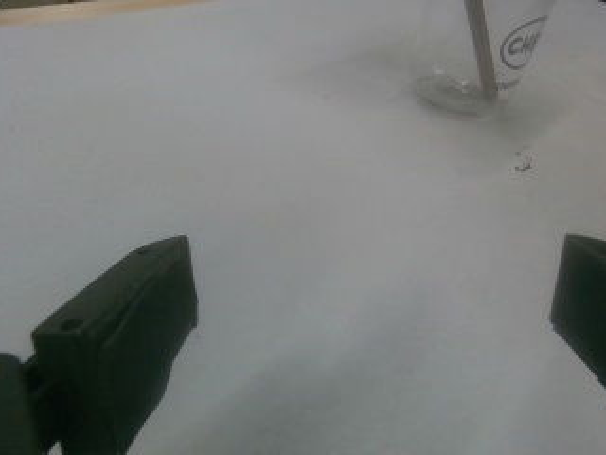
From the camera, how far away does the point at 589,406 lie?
5.29 inches

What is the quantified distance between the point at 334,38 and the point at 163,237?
9.55 inches

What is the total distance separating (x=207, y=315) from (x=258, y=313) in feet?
0.060

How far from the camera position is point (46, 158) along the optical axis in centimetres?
21.0

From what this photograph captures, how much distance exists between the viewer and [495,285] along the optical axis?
16.9 cm

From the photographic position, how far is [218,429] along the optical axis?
0.126m

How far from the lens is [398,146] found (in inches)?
9.30

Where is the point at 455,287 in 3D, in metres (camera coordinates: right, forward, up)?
(0.064, 0.167, -0.025)

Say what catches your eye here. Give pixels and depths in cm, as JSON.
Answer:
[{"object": "stick", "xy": [480, 46], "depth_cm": 22.4}]

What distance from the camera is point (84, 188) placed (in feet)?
0.643

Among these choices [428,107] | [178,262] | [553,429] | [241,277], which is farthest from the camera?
[428,107]

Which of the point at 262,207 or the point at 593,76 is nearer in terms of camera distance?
the point at 262,207

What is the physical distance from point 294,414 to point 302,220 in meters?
0.086

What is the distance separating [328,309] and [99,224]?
10.4 cm

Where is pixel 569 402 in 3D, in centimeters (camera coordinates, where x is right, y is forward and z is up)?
(9.2, 13.5, -6.1)

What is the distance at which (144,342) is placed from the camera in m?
0.074

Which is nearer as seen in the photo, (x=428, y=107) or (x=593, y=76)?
(x=428, y=107)

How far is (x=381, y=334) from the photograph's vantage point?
0.151 metres
